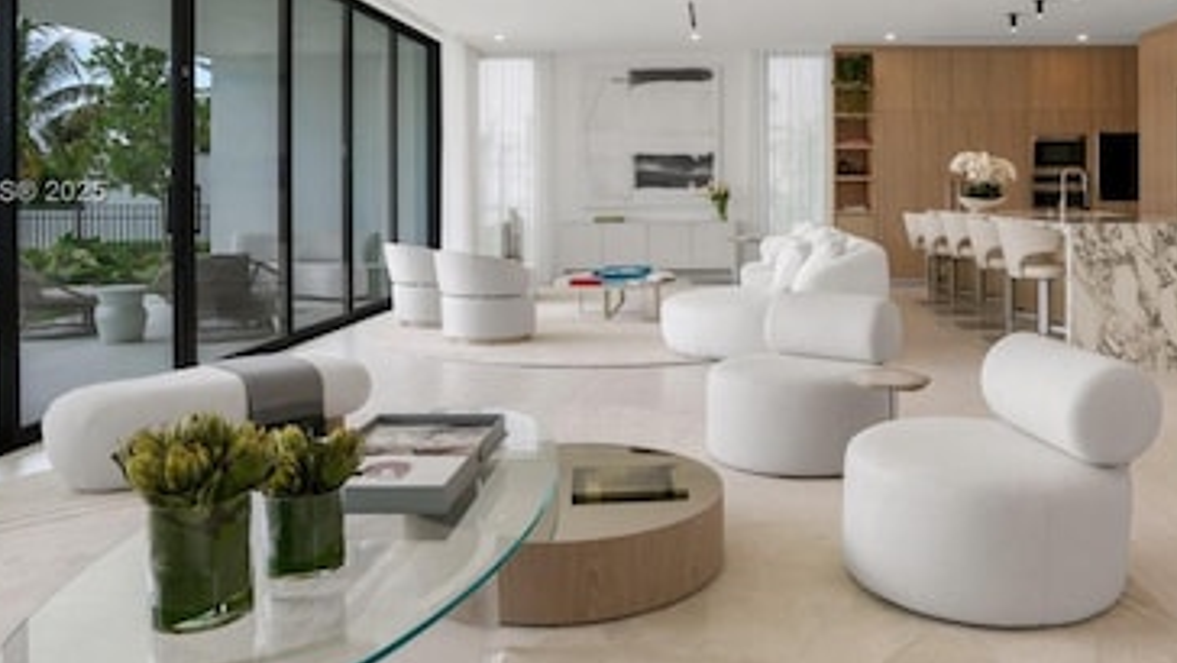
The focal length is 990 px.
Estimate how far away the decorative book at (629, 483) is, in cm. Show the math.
Opposite edges: (569, 492), (685, 489)
Physical size ≈ 37.1 cm
Apparent size = √((685 − 569)² + (492 − 489)²) = 116 px
Depth = focal length × physical size ÷ apparent size = 990 × 37.1 ÷ 116 = 316.6 cm
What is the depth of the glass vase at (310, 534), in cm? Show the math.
Opposite edges: (305, 494), (305, 577)
Physical size ≈ 16.8 cm
Apparent size = 577 − 494 = 83 px
Depth = focal length × physical size ÷ apparent size = 990 × 16.8 ÷ 83 = 200.4 cm
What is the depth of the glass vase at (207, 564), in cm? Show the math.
Opposite edges: (198, 505), (198, 631)
Physical size ≈ 22.9 cm
Apparent size = 631 − 505 = 126 px
Depth = focal length × physical size ÷ apparent size = 990 × 22.9 ÷ 126 = 179.9 cm
